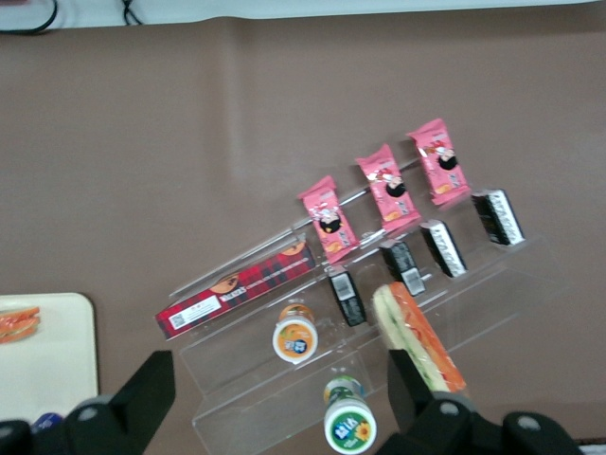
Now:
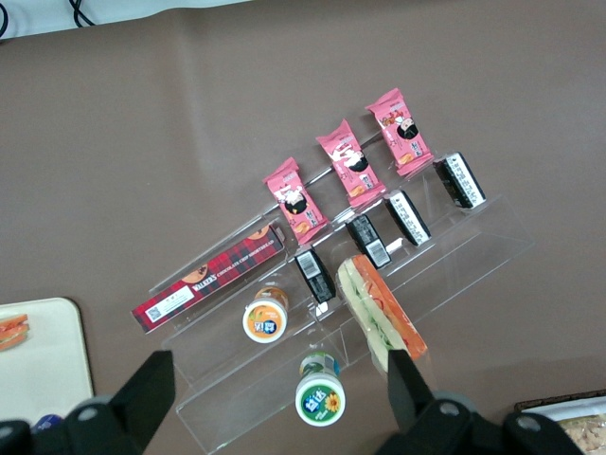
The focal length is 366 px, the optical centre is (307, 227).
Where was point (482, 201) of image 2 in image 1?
[521, 240]
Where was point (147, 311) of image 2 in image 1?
[171, 317]
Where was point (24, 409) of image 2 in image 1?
[24, 406]
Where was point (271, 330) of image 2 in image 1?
[301, 350]
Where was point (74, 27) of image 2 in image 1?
[121, 24]
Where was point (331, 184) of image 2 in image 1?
[363, 205]
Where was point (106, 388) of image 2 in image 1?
[110, 388]
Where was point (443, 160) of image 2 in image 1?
[485, 195]
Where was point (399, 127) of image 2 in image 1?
[439, 157]
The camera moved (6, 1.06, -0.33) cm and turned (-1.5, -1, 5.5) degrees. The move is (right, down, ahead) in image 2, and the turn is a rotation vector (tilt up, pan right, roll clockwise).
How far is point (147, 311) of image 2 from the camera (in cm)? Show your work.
In image 1: (171, 317)
Lens distortion: small
With the camera's turn undone = (171, 317) rotated by (1.5, 1, -5.5) degrees = (188, 319)
Parallax in x = 188 - 147 = 41 px
Pixels from centre = 188 - 307 = -119 px
Depth = (focal length * move right - pixels from centre * move ahead) / parallax = (366 * 6 - (-119) * (-0.33)) / 41 = (2196 - 39.27) / 41 = 2156.73 / 41 = 52.6 cm
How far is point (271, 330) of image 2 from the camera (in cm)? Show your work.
In image 1: (301, 350)
Lens distortion: small
With the camera's turn undone = (301, 350) rotated by (1.5, 1, -5.5) degrees = (319, 339)
Parallax in x = 319 - 271 = 48 px
Pixels from centre = 319 - 307 = 12 px
Depth = (focal length * move right - pixels from centre * move ahead) / parallax = (366 * 6 - 12 * (-0.33)) / 48 = (2196 - (-3.96)) / 48 = 2199.96 / 48 = 45.8 cm
